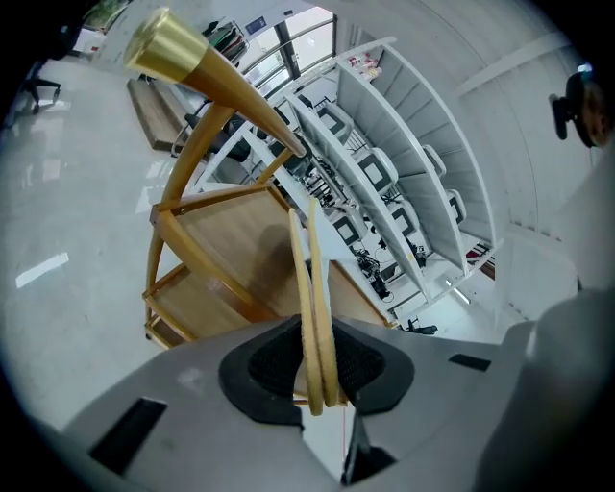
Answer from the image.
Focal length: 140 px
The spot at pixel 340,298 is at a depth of 32.8 cm.
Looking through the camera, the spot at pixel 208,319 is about 25.4 cm away.
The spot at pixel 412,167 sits 89.1 cm from the camera.
